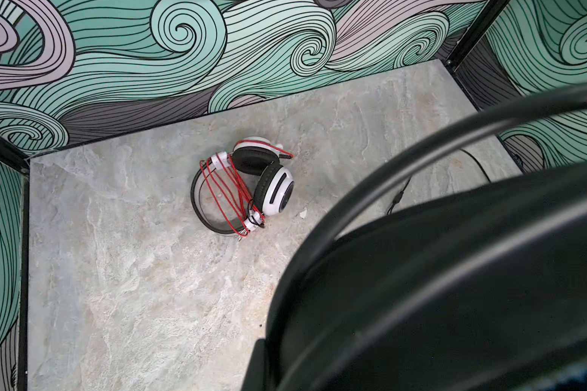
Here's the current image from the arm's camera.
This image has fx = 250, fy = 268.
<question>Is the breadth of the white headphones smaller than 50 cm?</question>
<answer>yep</answer>
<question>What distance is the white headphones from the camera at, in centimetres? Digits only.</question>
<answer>50.6</answer>
